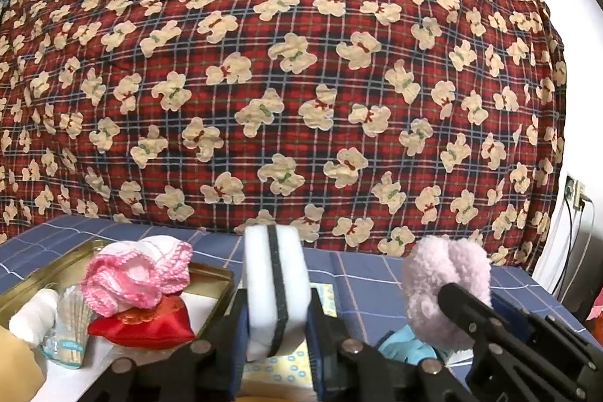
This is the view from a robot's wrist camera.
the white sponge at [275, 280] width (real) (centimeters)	2.7
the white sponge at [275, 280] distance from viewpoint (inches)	4.3
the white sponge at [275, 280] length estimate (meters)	0.063
